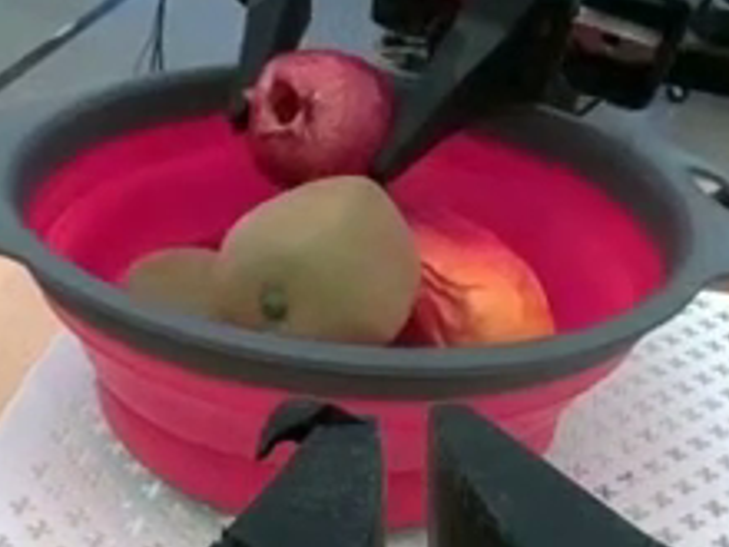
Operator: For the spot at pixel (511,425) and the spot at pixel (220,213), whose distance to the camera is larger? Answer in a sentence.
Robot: Measured from the camera, the farther of the spot at pixel (511,425) and the spot at pixel (220,213) is the spot at pixel (220,213).
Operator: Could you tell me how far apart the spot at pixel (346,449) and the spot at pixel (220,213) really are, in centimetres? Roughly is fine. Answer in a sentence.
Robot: The straight-line distance between the spot at pixel (346,449) and the spot at pixel (220,213) is 29 cm.
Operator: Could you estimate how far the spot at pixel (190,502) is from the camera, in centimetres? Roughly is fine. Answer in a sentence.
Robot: In this image, the depth of the spot at pixel (190,502) is roughly 29 cm.
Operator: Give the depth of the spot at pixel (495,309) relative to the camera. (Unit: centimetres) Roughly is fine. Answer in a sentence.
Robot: The range from the camera to the spot at pixel (495,309) is 31 cm.
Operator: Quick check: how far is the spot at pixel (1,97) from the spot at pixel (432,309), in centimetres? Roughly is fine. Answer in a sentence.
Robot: A string stretched from the spot at pixel (1,97) to the spot at pixel (432,309) would measure 328 cm.
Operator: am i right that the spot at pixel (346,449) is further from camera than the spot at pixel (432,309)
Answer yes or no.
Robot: No.
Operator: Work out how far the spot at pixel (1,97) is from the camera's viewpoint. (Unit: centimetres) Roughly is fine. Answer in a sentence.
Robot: The spot at pixel (1,97) lies at roughly 332 cm from the camera.
